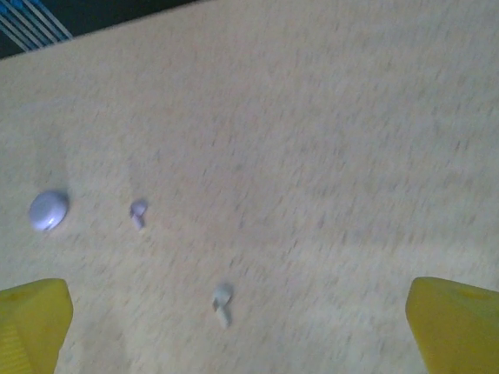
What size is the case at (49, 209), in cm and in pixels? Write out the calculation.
Real span: about 4.8 cm
Edges: (49, 190), (49, 230)
Span in pixels = 230 - 190 = 40 px
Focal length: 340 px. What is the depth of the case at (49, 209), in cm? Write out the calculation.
Distance from the camera = focal length * real span / span in pixels = 340 * 4.8 / 40 = 40.8 cm
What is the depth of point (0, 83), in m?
0.625
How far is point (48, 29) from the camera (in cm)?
58.8
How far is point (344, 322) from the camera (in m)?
0.257
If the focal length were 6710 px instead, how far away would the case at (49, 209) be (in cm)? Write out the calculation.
Distance from the camera = focal length * real span / span in pixels = 6710 * 4.8 / 40 = 805.2 cm
